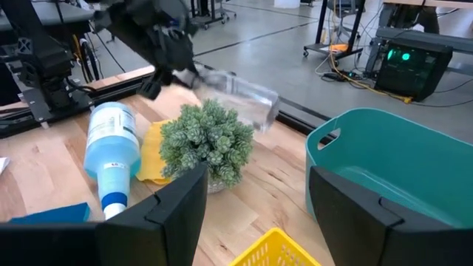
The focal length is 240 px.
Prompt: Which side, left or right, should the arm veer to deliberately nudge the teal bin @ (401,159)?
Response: Right

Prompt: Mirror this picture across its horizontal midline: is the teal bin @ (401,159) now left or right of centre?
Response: Right

